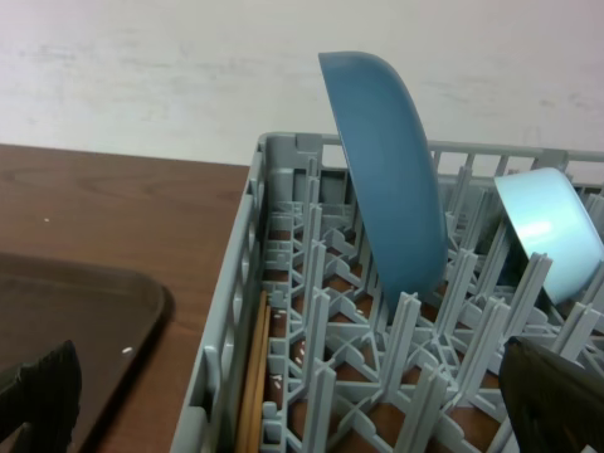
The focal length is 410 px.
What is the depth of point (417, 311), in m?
0.238
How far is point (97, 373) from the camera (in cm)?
28.1
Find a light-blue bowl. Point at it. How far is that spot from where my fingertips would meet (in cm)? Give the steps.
Where the fingertips would meet: pixel (292, 374), depth ≈ 9.5 cm
Light-blue bowl: pixel (544, 208), depth ≈ 31.1 cm
Ahead = object depth − fingertip depth = 31.1 − 9.5 = 21.6 cm
Right of the fingertips ≈ 19.3 cm
Down from the fingertips ≈ -4.7 cm
Straight-line distance = √(ahead² + right² + down²) = √(21.6² + 19.3² + (-4.7)²) = 29.3 cm
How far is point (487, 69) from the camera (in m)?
0.507
